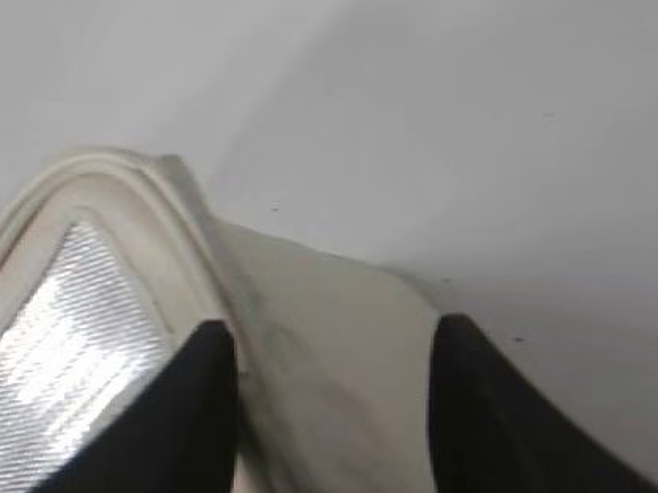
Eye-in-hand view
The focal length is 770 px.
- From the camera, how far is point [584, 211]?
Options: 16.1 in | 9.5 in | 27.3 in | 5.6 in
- 9.5 in
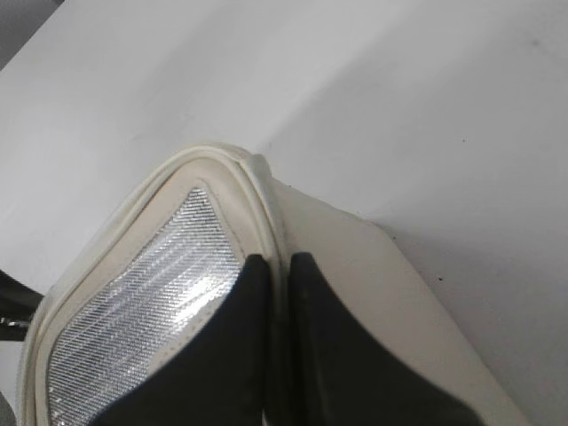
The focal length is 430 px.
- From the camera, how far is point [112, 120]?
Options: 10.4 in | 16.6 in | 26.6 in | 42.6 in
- 16.6 in
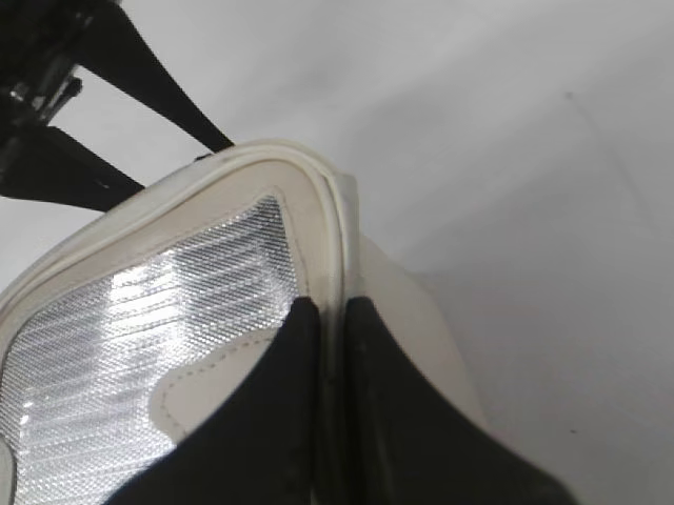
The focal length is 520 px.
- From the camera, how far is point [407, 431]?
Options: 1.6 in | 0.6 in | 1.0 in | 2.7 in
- 2.7 in
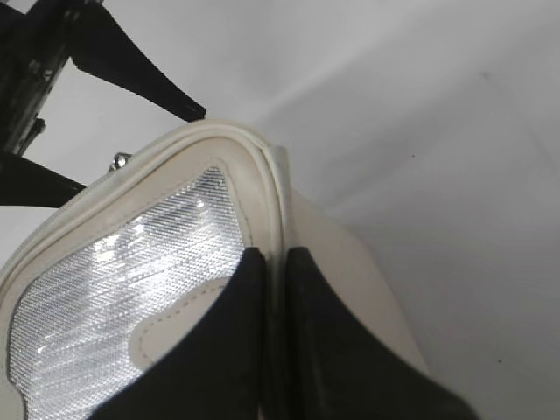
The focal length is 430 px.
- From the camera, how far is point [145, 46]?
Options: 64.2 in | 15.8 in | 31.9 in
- 15.8 in
